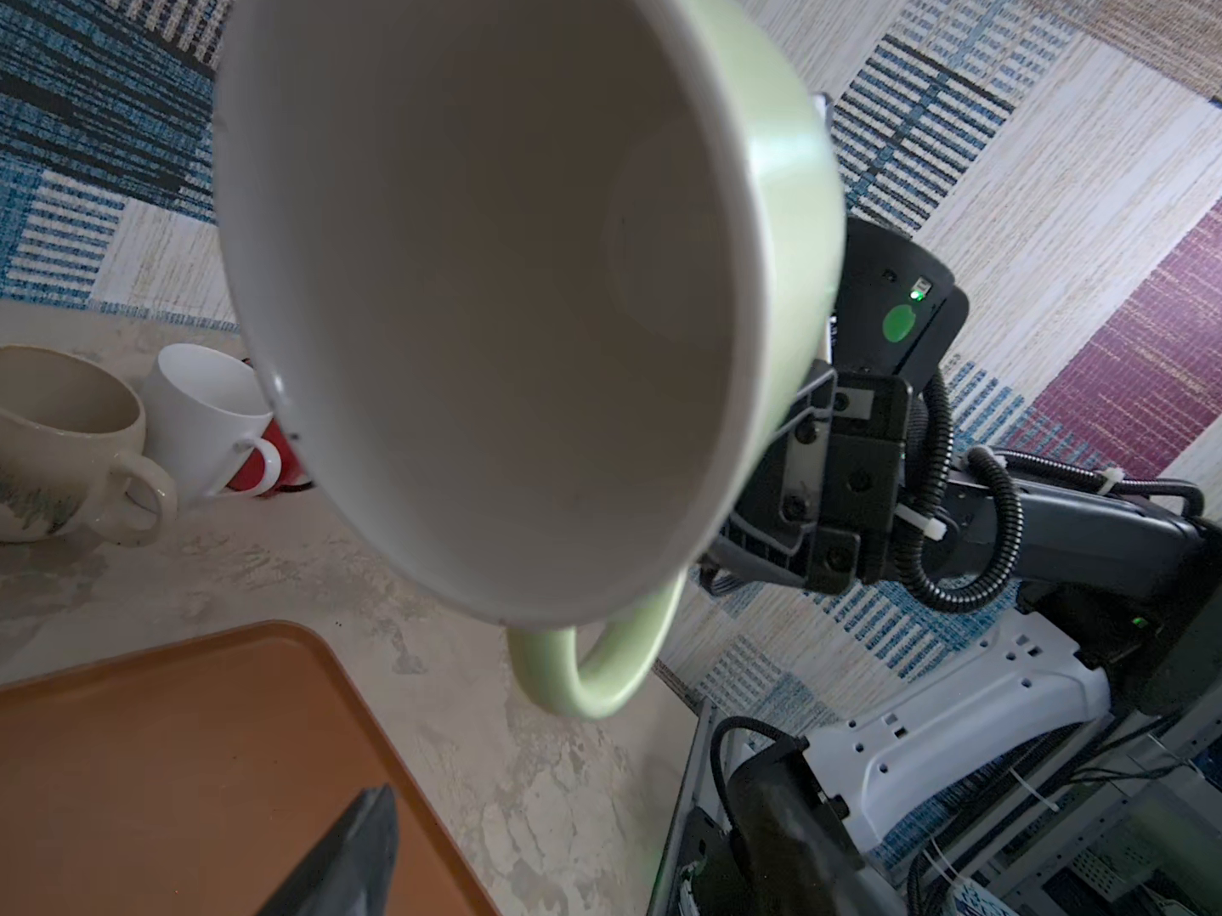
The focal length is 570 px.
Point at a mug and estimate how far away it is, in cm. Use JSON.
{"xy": [25, 428], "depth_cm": 30.2}
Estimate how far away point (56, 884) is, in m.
0.240
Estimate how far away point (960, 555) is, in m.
0.285
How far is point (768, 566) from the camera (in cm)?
17.1
